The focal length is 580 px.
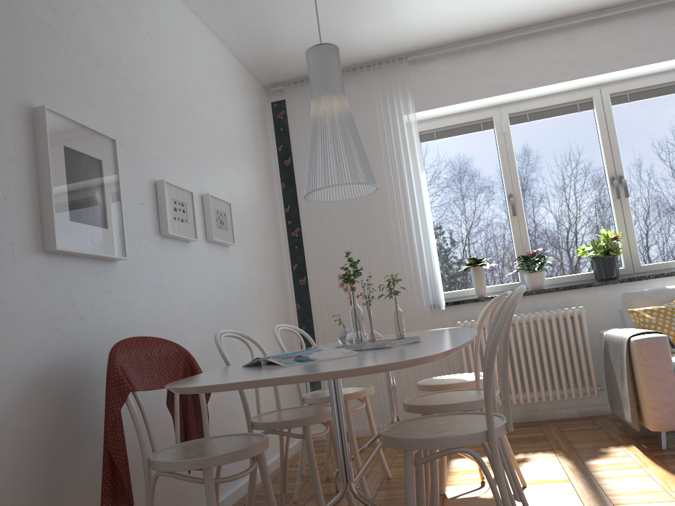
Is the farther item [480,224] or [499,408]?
[480,224]

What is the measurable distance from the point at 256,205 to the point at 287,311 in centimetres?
89

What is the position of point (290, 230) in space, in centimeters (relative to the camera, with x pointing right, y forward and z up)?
(-39, 479, 27)

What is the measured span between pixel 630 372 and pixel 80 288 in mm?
2814

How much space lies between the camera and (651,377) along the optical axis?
3065mm

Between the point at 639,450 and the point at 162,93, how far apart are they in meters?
3.17

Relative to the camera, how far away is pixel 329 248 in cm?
461

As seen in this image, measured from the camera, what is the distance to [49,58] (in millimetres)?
2218

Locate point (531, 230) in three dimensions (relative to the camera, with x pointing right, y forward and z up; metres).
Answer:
(1.53, 4.59, 0.25)

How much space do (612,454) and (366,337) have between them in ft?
5.47

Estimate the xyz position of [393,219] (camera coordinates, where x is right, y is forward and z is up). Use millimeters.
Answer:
(429, 4506, 335)

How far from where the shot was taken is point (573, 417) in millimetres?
4172

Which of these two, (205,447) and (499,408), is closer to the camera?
(205,447)

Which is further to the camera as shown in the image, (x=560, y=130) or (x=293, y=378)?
(x=560, y=130)

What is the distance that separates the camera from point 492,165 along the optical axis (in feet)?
15.4

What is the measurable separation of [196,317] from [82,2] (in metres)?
1.54

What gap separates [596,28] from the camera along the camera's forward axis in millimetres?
4349

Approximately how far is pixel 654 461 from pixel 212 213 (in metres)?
2.66

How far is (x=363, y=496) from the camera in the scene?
1.81m

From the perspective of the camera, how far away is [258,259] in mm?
4115

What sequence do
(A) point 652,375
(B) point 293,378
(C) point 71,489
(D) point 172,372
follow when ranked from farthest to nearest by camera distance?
1. (A) point 652,375
2. (D) point 172,372
3. (C) point 71,489
4. (B) point 293,378

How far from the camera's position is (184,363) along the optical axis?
90.0 inches

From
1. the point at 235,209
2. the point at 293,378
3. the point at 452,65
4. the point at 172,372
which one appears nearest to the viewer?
the point at 293,378
